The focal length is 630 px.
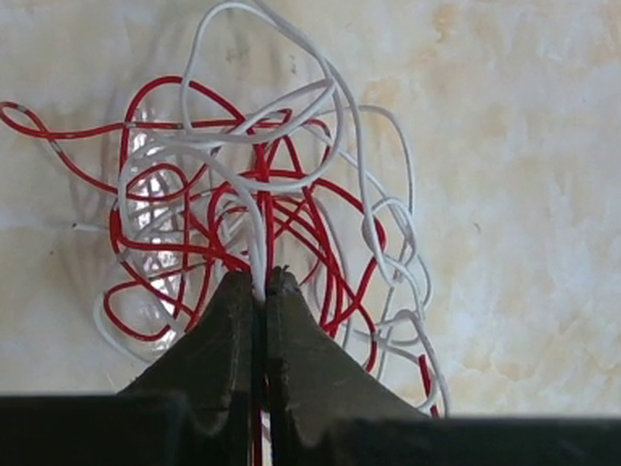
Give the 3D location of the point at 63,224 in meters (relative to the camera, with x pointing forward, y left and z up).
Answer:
(0.166, 0.067, 0.002)

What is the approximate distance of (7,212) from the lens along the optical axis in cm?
15.7

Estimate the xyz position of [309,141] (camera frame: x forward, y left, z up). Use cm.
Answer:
(20.9, 0.1, 3.0)

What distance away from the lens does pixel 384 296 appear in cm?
23.9

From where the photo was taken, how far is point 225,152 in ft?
0.619

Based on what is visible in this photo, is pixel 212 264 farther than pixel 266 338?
Yes

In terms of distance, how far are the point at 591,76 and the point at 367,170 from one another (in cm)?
14.6

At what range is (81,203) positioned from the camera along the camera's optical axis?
168 millimetres

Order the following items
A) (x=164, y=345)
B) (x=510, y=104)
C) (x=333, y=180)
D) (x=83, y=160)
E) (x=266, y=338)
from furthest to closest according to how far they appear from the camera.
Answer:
1. (x=510, y=104)
2. (x=333, y=180)
3. (x=164, y=345)
4. (x=83, y=160)
5. (x=266, y=338)

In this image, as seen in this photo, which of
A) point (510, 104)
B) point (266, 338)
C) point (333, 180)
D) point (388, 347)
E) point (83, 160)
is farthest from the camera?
point (510, 104)

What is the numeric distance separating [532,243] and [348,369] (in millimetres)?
221

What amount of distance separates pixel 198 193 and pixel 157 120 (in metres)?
0.024

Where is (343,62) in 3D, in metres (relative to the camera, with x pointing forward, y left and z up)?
(0.217, -0.011, 0.059)

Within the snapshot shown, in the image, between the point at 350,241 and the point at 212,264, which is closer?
the point at 212,264

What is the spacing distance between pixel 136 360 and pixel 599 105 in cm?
24.9

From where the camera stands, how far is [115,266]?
0.176m

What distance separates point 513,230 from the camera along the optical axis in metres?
0.282

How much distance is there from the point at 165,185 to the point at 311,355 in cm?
9.9

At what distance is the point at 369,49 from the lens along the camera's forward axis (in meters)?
0.223

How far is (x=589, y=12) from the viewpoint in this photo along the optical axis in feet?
0.983

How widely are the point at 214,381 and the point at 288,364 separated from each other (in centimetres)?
1.1

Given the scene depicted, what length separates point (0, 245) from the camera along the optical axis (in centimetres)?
15.7

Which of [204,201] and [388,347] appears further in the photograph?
[388,347]
